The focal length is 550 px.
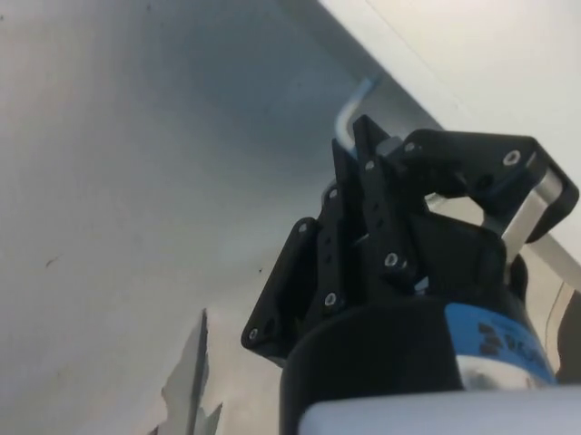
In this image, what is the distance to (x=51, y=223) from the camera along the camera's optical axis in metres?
0.511

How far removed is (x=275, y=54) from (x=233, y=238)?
0.588ft

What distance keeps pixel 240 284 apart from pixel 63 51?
0.877ft

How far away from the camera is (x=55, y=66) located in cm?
46.7

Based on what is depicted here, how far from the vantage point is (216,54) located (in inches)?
19.15

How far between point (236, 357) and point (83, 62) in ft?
1.075

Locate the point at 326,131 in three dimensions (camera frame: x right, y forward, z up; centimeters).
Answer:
(3.2, 52.7, 9.2)

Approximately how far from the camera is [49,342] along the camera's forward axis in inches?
21.69

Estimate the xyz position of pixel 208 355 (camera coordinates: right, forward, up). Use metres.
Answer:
(-0.089, 0.587, -0.136)

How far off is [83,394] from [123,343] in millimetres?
73

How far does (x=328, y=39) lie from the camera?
0.500 metres

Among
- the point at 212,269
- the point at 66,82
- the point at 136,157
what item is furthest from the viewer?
the point at 212,269

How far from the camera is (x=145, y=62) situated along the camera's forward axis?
47.8 centimetres

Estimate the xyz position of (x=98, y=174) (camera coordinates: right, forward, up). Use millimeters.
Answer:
(-176, 503, 48)

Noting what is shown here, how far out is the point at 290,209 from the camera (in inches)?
21.56

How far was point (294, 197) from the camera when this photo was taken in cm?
54.4

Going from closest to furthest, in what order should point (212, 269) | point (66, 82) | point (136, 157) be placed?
point (66, 82)
point (136, 157)
point (212, 269)

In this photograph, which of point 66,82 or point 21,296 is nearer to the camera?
point 66,82

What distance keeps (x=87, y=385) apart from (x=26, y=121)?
0.273 m

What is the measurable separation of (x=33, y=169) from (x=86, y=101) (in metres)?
0.078

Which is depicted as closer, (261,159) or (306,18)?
(306,18)

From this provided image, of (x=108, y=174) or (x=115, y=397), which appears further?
(x=115, y=397)

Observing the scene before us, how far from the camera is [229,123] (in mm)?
509
